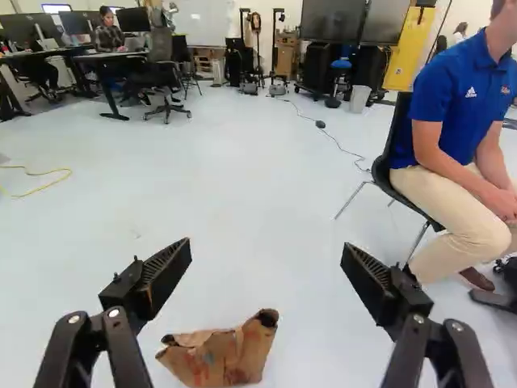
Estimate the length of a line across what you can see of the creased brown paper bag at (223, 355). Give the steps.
Physical size ≈ 30.7 cm
Edges: (169, 370), (271, 343)
Apparent size = sqrt((271 - 169)^2 + (370 - 343)^2) = 106 px
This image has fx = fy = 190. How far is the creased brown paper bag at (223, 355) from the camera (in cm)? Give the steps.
Depth = focal length * physical size / apparent size = 190 * 30.7 / 106 = 55.0 cm
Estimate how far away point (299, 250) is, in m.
1.122
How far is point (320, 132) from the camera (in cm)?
251.4
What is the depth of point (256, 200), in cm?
145.1
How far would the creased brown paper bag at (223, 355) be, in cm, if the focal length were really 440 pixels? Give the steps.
Depth = focal length * physical size / apparent size = 440 * 30.7 / 106 = 127.4 cm
